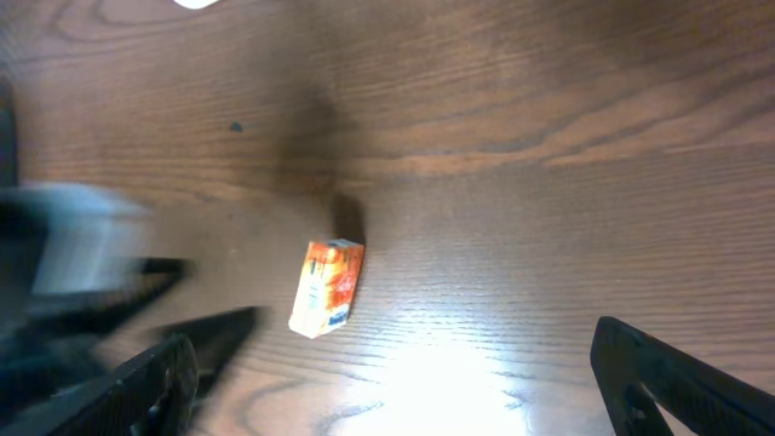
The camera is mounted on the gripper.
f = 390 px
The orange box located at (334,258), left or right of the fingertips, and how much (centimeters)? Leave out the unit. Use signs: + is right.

-3.9

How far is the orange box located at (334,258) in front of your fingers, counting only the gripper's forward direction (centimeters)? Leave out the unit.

19.0

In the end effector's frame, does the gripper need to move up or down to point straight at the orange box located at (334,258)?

down

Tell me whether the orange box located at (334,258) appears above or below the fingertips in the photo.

above

